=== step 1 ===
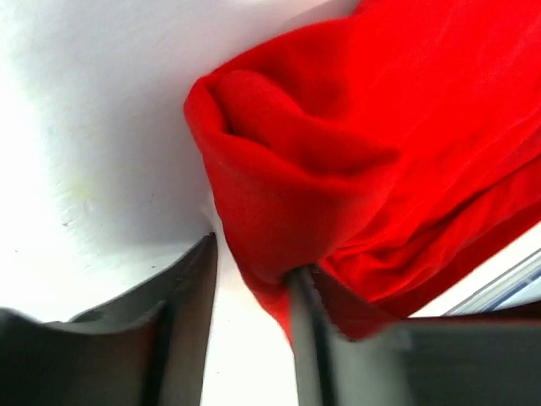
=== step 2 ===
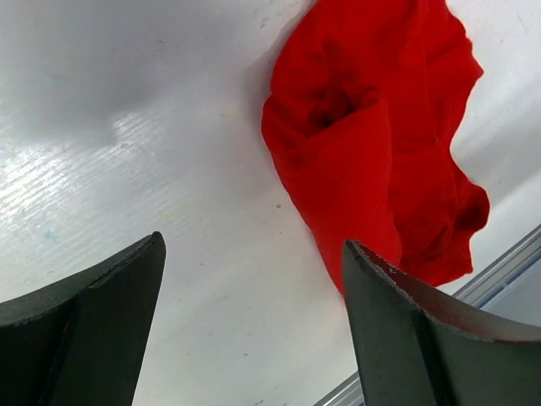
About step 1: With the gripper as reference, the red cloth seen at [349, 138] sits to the right.
